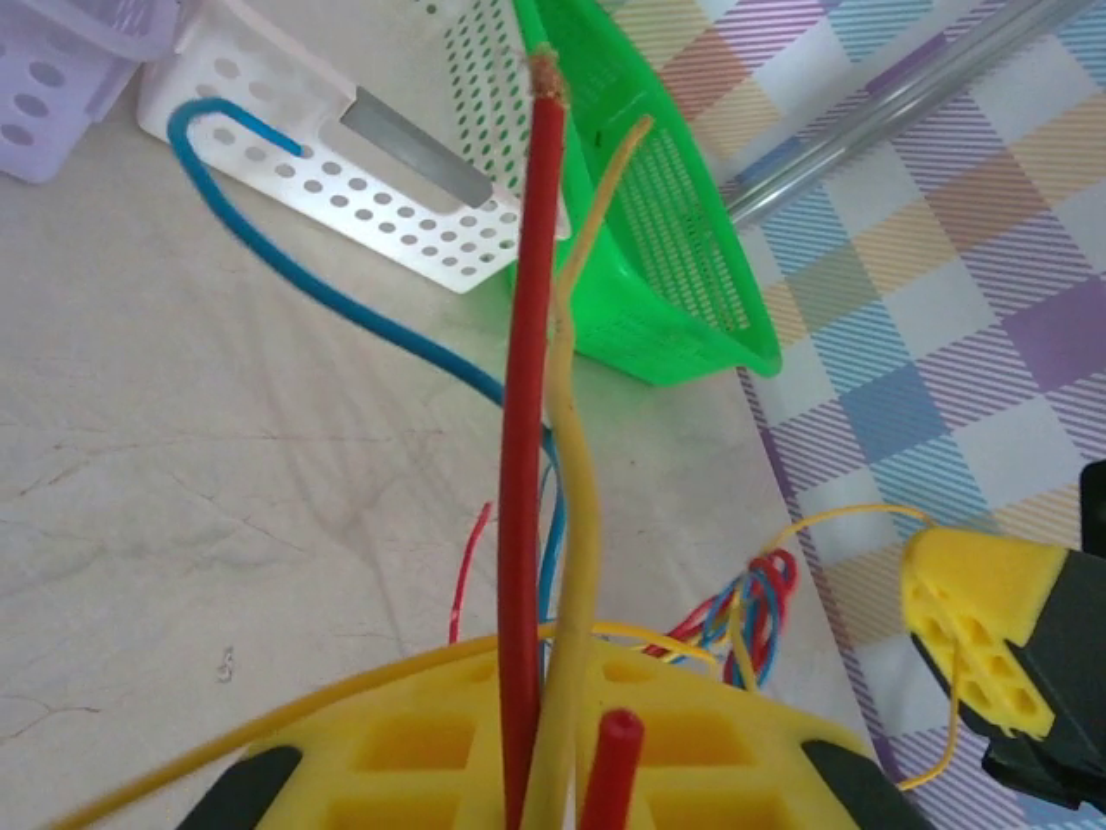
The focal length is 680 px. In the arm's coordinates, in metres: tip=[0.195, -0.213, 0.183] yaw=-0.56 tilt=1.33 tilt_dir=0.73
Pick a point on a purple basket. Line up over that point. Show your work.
Purple basket: at (71, 52)
Where the gripper would land: below the image
Offset right in the image ≈ -0.107 m
Offset up in the image ≈ 0.178 m
Image right, in the arm's axes = (cos(yaw), sin(yaw)) = (cos(-0.56), sin(-0.56)) = (0.847, -0.531)
Image up, in the arm's axes = (-sin(yaw), cos(yaw)) = (0.531, 0.847)
Move = offset right × image right + offset up × image up = -0.107 × (0.847, -0.531) + 0.178 × (0.531, 0.847) = (0.004, 0.208) m
Goal = tip + move = (0.195, -0.213) + (0.004, 0.208) = (0.199, -0.005) m
Distance to move = √(0.004² + 0.208²) = 0.208 m
Lined up already (within 0.02 m)? 0.208 ≥ 0.02, so no
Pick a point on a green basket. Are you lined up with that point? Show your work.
Green basket: at (669, 310)
Where the gripper would land: below the image
Offset right in the image ≈ 0.173 m
Offset up in the image ≈ 0.288 m
Image right, in the arm's axes = (cos(yaw), sin(yaw)) = (cos(-0.56), sin(-0.56)) = (0.847, -0.531)
Image up, in the arm's axes = (-sin(yaw), cos(yaw)) = (0.531, 0.847)
Move = offset right × image right + offset up × image up = 0.173 × (0.847, -0.531) + 0.288 × (0.531, 0.847) = (0.299, 0.152) m
Goal = tip + move = (0.195, -0.213) + (0.299, 0.152) = (0.494, -0.061) m
Distance to move = √(0.299² + 0.152²) = 0.335 m
Lined up (within 0.02 m)? 0.335 ≥ 0.02, so no
